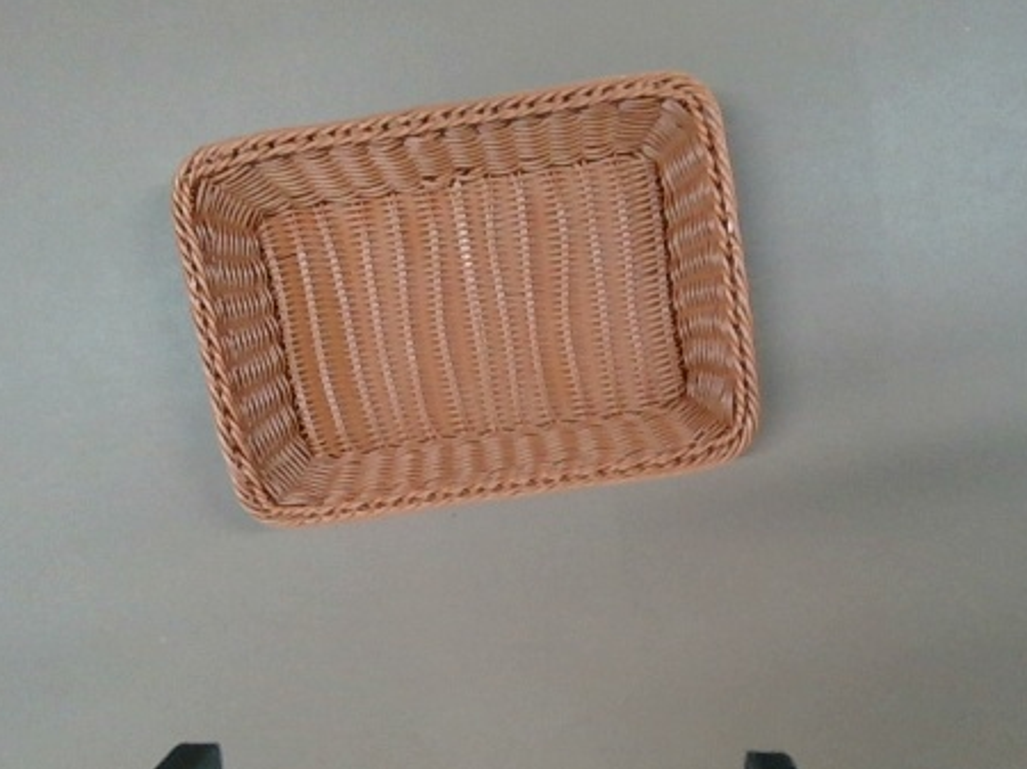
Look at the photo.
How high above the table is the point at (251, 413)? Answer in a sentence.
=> Relative to the table, the height of the point at (251, 413) is 43 millimeters.
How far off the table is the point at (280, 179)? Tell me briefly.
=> The point at (280, 179) is 34 millimeters above the table.
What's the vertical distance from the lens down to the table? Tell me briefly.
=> The camera is 624 millimeters above the table.
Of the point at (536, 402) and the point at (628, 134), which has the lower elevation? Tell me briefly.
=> The one that's lower is the point at (536, 402).
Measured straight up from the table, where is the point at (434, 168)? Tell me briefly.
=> The point at (434, 168) is 21 millimeters above the table.
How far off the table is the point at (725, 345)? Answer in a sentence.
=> Measured up from the table, the point at (725, 345) is at 52 millimeters.
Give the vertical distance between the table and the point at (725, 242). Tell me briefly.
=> The point at (725, 242) is 62 millimeters above the table.
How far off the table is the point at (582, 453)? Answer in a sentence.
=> Relative to the table, the height of the point at (582, 453) is 41 millimeters.
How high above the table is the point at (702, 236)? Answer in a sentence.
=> Measured up from the table, the point at (702, 236) is at 42 millimeters.
